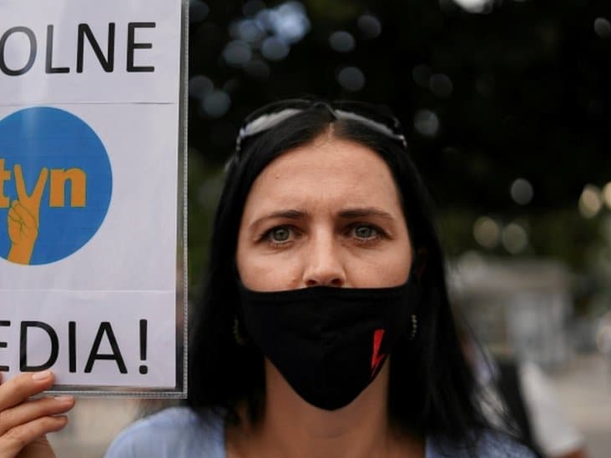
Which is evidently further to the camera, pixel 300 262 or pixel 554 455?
pixel 554 455

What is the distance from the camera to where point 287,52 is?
3.79m

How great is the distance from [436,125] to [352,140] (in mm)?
1864

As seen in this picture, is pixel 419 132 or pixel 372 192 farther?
pixel 419 132

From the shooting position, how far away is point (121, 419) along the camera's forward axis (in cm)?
1433

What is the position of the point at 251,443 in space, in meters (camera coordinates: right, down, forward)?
(-0.15, 0.58, 2.28)

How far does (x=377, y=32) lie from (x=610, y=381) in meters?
20.6

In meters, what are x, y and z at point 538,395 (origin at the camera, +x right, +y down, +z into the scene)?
(1.13, 0.81, 4.13)

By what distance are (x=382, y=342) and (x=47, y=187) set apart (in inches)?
34.6

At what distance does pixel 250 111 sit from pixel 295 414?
204 centimetres

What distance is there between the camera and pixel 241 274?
214 cm

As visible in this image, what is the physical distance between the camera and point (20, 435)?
1.79m

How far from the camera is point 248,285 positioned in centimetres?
210

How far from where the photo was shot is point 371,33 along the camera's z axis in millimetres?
3704

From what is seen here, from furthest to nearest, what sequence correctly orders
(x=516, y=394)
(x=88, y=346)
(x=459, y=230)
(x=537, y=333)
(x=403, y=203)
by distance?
(x=537, y=333) > (x=459, y=230) > (x=516, y=394) > (x=403, y=203) > (x=88, y=346)

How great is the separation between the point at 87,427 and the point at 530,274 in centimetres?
1689

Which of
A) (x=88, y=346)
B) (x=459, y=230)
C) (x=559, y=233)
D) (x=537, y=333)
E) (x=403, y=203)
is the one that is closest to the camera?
(x=88, y=346)

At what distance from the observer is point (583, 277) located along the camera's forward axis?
4848 centimetres

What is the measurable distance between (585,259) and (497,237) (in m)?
8.43

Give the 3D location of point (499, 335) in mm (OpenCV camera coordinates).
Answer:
(5305, 2925, 23230)

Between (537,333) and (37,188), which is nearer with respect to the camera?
(37,188)

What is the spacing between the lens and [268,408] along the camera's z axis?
89.6 inches

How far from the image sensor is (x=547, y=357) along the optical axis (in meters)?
25.4
